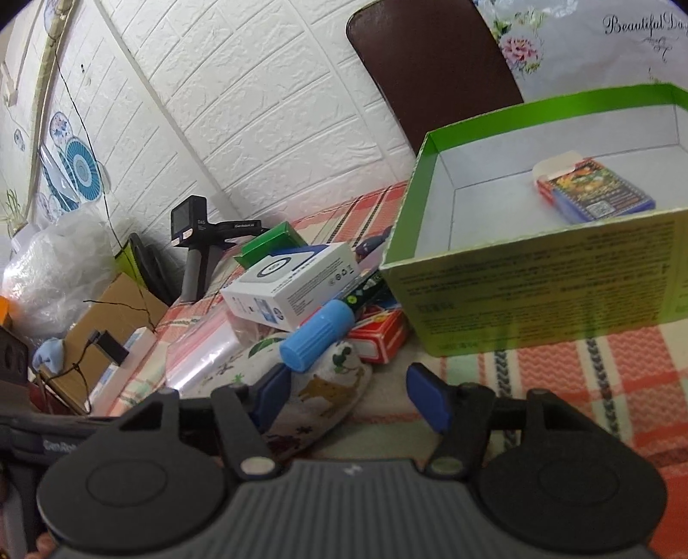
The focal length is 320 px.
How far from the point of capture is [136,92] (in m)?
0.44

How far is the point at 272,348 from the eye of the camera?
15.3 centimetres

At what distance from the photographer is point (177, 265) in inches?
30.73

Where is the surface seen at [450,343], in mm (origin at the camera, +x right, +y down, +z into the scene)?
(51, 24, 162)

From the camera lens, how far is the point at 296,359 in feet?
0.46

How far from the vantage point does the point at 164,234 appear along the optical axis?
0.71m

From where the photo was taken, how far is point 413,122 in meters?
0.38

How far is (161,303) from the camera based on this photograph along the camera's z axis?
646 mm

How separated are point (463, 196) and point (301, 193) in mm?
322

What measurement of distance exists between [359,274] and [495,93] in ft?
0.96

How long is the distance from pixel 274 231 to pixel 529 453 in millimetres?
309

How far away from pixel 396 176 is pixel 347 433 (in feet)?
1.28

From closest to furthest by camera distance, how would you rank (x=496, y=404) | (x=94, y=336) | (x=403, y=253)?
1. (x=496, y=404)
2. (x=403, y=253)
3. (x=94, y=336)

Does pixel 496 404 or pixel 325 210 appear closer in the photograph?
pixel 496 404

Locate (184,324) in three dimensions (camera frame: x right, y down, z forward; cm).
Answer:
(-26.0, 4.1, 44.7)

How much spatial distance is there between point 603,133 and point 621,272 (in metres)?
0.21

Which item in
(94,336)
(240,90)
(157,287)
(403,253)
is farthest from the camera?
(157,287)

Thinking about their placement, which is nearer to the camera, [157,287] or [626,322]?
[626,322]

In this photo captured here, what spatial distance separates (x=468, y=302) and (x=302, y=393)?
87 mm

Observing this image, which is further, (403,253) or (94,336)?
(94,336)

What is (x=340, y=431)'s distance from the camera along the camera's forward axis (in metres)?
0.17

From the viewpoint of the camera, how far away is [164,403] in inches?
2.95

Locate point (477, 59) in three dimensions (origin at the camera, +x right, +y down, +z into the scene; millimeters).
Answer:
(148, -285, 283)
